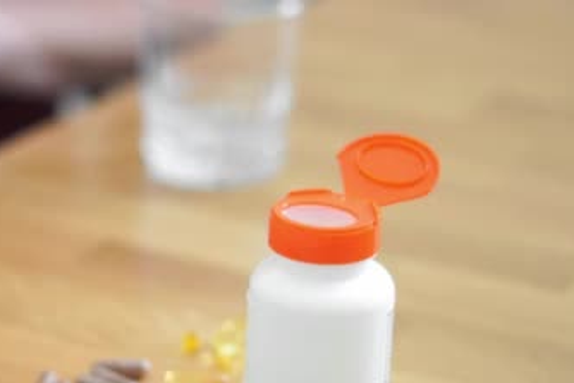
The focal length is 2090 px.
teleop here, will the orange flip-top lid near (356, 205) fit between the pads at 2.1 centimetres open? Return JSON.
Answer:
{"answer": false}
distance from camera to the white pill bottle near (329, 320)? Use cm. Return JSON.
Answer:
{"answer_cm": 70.7}
